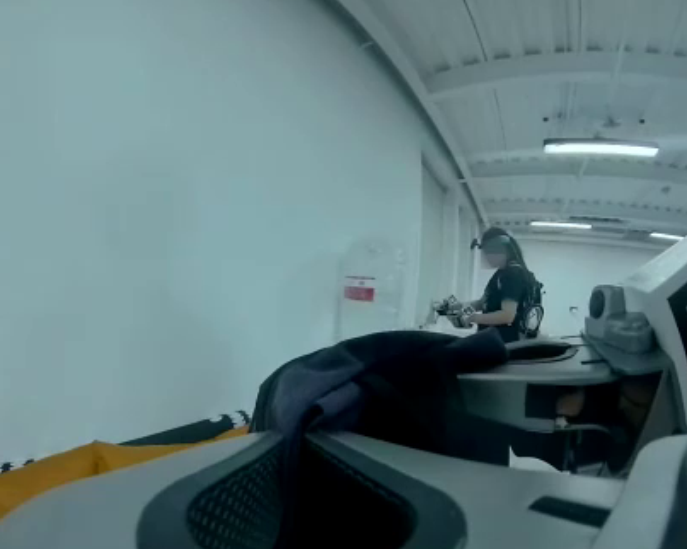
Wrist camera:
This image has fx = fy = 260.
Input: Which sits further from the lens, point x=278, y=357 or point x=202, y=283?
Output: point x=278, y=357
Input: What's the distance to point x=427, y=236 from the camera position, in centimeters? Just the number.
Output: 312.1
Input: Distance between point x=183, y=123 and point x=202, y=283 please
In centimeters, please. Just the number.
Output: 50.7
Input: Q: distance between point x=103, y=285 and point x=427, y=236, in centimeters? Just the number.
Output: 312.7
